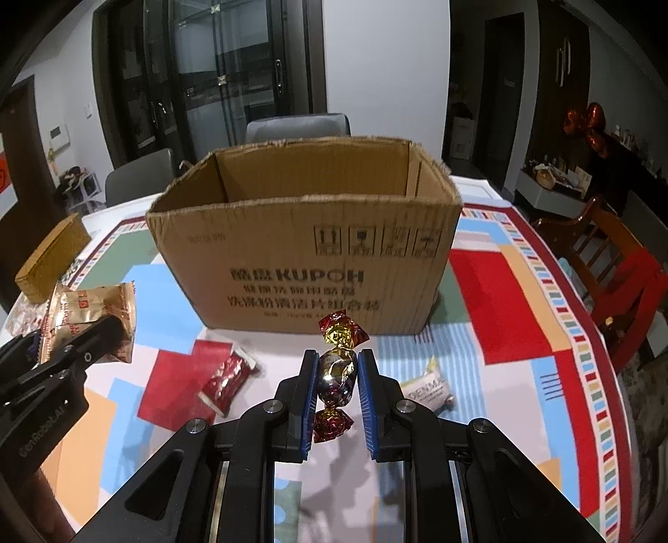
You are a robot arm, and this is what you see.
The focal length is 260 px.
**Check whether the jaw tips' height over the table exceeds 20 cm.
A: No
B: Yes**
A

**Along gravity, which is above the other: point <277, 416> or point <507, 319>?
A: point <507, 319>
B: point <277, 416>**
B

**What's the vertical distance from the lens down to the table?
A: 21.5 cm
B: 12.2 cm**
A

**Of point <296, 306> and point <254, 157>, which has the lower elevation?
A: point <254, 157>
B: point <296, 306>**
B

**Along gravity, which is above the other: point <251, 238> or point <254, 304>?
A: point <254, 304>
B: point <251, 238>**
B

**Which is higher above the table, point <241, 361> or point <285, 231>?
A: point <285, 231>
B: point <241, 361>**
A

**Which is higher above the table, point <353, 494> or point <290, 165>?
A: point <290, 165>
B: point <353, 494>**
A

